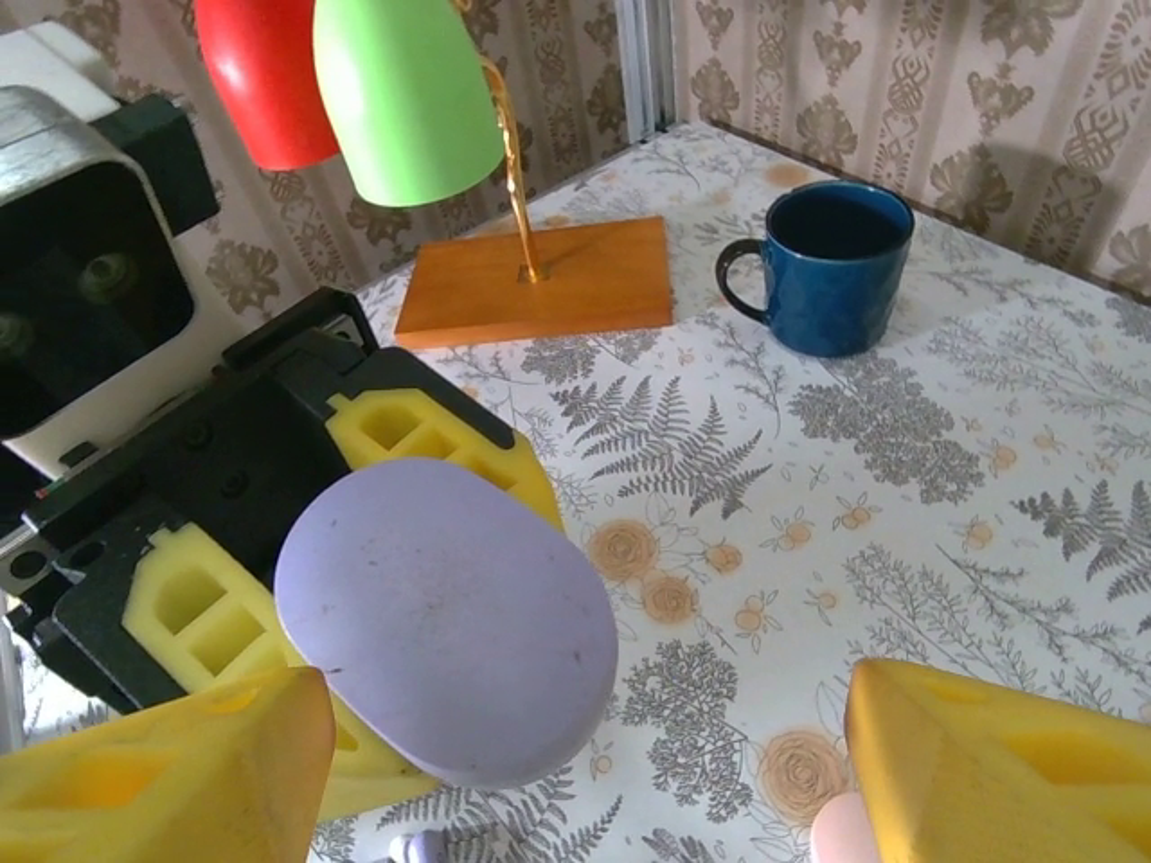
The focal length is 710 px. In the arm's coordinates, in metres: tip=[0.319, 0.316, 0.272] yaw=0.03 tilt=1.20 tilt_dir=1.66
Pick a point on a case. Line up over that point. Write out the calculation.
Case: at (450, 610)
Going straight down, the gripper lands at: (594, 711)
Gap right in the picture ~ -0.020 m
Gap up in the picture ~ 0.014 m
Picture right, in the arm's axes = (cos(yaw), sin(yaw)) = (cos(0.03), sin(0.03)) = (1.000, 0.030)
Picture up, in the arm's axes = (-sin(yaw), cos(yaw)) = (-0.030, 1.000)
Move = gap right * picture right + gap up * picture up = -0.020 * (1.000, 0.030) + 0.014 * (-0.030, 1.000) = (-0.020, 0.013) m
Goal = tip + move = (0.319, 0.316) + (-0.020, 0.013) = (0.299, 0.329) m
Length of the move = sqrt((-0.020)**2 + 0.013**2) = 0.024 m
Lined up before moving (within 0.02 m)? 0.024 >= 0.02, so no
